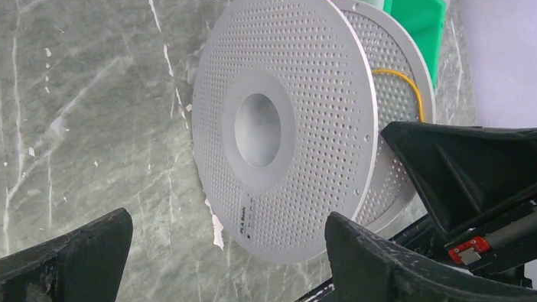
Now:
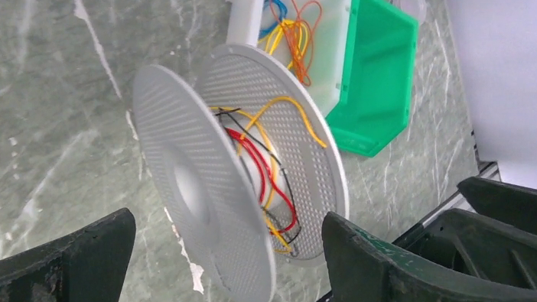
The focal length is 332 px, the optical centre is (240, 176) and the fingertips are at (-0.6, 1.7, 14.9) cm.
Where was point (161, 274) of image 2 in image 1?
[183, 222]
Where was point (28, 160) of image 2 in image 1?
[61, 74]
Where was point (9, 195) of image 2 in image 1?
[37, 108]
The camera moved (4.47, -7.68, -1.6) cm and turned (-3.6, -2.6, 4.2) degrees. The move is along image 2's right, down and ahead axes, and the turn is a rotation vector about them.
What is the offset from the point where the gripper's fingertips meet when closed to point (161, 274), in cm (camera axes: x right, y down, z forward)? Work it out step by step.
In image 1: (183, 222)
Lens distortion: small
Without the rotation = (183, 222) rotated by (3.6, 2.6, -4.2) degrees = (201, 204)
Disparity in y = 204 − 274 = -70 px
Pixels from centre = 204 − 176 = 28 px
Depth = (focal length × move down − pixels from centre × move ahead) ÷ disparity = (332 × (-7.68) − 28 × (-1.6)) ÷ (-70) = (-2549.76 − (-44.8)) ÷ (-70) = -2504.96 ÷ (-70) = 35.8 cm
Right of the camera = (x − centre x) × depth ÷ focal length = (161 − 240) × 35.8 ÷ 332 = -8.5 cm
Down from the camera = (y − centre y) × depth ÷ focal length = (274 − 176) × 35.8 ÷ 332 = 10.6 cm
Offset = (right, down, depth) − fingertips = (-8.5, 10.6, 35.8) − (-0.6, 1.7, 14.9) = (-7.9, 8.9, 20.9) cm
Between the fingers? no
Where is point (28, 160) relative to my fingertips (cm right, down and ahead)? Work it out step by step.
In image 1: (61, 74)
Lens distortion: small
Without the rotation = (61, 74) rotated by (3.6, 2.6, -4.2) degrees = (69, 66)
Disparity in y = 66 − 160 = -94 px
Pixels from centre = 66 − 176 = -110 px
Depth = (focal length × move down − pixels from centre × move ahead) ÷ disparity = (332 × (-7.68) − (-110) × (-1.6)) ÷ (-94) = (-2549.76 − 176) ÷ (-94) = -2725.76 ÷ (-94) = 29.0 cm
Right of the camera ≈ -18.8 cm
Down from the camera ≈ -1.4 cm
Offset = (right, down, depth) − fingertips = (-18.8, -1.4, 29.0) − (-0.6, 1.7, 14.9) = (-18.2, -3.1, 14.1) cm
Between the fingers? no
